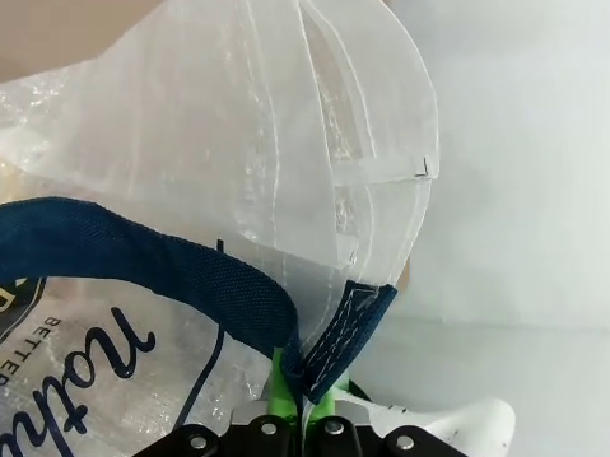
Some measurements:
The point at (322, 421) sits 0.107 m from the camera.
Measured from the camera, the point at (113, 253) sits behind the point at (302, 443) by 0.085 m.
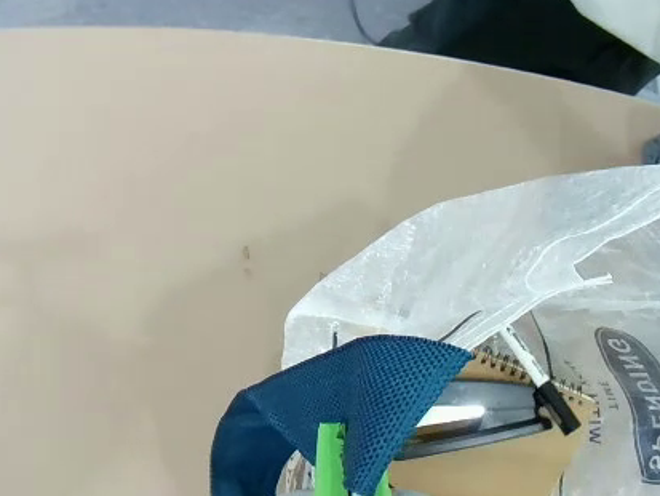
The point at (50, 213) sits 0.373 m from the camera.
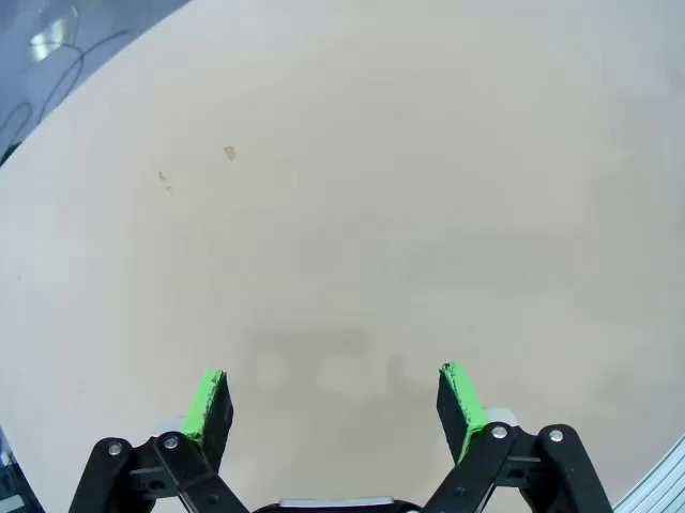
The point at (669, 243) sits 0.226 m from the camera.
